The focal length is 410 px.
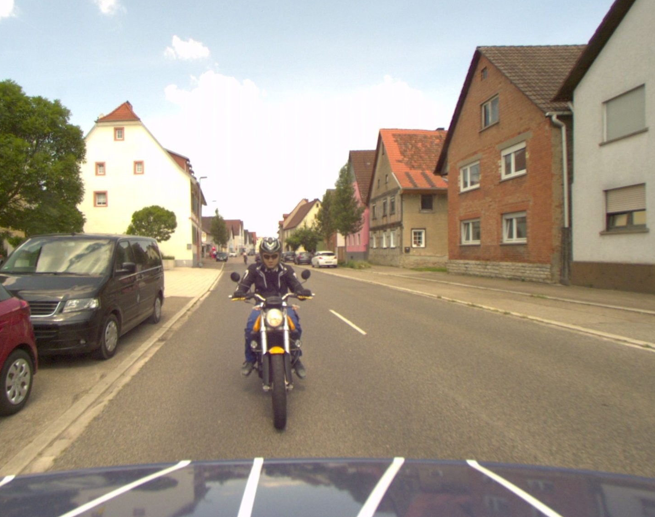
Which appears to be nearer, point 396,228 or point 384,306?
point 384,306

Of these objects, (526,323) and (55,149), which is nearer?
(526,323)

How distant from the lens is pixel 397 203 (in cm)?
3337

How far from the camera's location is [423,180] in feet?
107

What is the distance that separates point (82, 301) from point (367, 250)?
37734 millimetres

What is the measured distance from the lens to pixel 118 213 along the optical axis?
34.4 m

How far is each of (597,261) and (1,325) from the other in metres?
16.0

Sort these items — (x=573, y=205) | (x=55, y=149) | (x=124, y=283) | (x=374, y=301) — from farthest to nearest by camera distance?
(x=573, y=205) → (x=374, y=301) → (x=55, y=149) → (x=124, y=283)

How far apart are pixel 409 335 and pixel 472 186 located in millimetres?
17884

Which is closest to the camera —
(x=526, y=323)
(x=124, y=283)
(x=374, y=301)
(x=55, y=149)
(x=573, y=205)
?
(x=124, y=283)

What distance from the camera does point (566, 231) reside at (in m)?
16.2

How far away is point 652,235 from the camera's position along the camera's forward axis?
12.7 metres

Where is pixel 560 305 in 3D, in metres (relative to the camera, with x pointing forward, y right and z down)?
(12.35, 6.05, 1.25)

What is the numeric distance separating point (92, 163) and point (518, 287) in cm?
3413

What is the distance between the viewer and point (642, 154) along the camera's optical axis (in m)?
13.0

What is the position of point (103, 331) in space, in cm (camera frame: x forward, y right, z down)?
(556, -325, 105)

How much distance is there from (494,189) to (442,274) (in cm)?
654

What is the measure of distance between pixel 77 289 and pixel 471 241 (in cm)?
2005

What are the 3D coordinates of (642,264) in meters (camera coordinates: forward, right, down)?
(13.05, 8.46, 0.15)

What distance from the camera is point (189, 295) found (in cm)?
1516

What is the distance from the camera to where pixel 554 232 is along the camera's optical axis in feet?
53.1

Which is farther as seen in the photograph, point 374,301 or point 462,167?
point 462,167

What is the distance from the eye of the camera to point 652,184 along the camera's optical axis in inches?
498
